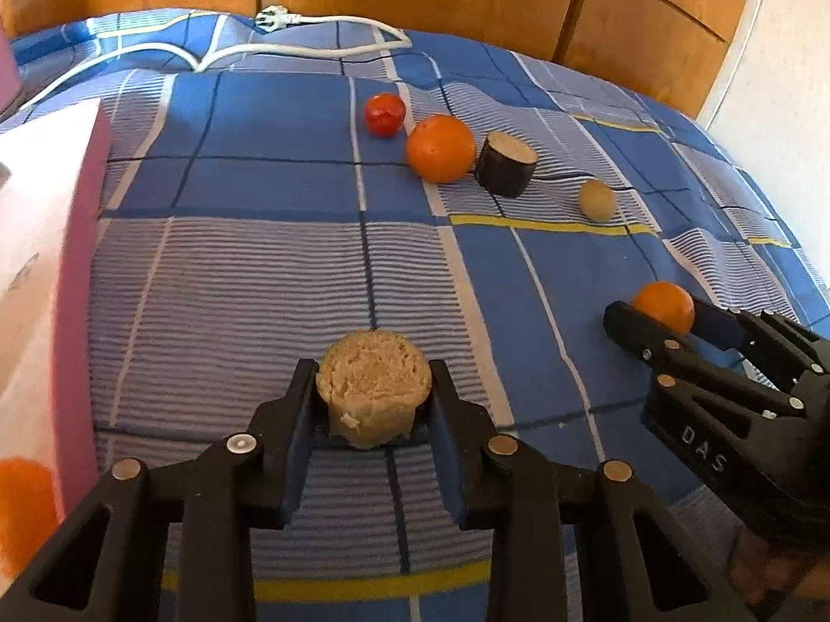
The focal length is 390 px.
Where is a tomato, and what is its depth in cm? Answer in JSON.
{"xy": [385, 109], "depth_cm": 22.4}
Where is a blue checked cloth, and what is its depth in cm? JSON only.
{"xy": [262, 229], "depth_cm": 17.1}
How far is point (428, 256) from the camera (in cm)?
17.3
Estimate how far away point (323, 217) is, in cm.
18.2
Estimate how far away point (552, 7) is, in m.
0.373
